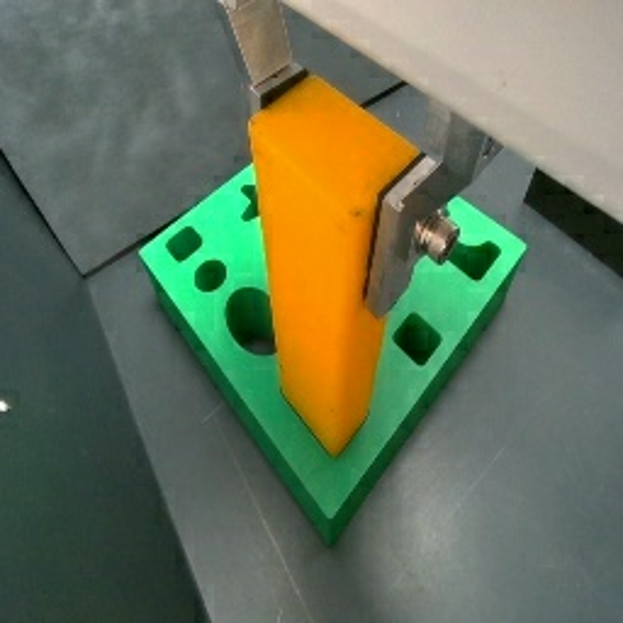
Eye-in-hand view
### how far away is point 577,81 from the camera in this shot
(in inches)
2.3

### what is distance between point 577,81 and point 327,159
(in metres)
0.069

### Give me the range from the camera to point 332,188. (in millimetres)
111

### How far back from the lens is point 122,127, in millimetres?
382

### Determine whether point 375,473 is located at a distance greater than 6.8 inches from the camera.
Yep

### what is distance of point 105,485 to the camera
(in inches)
8.9

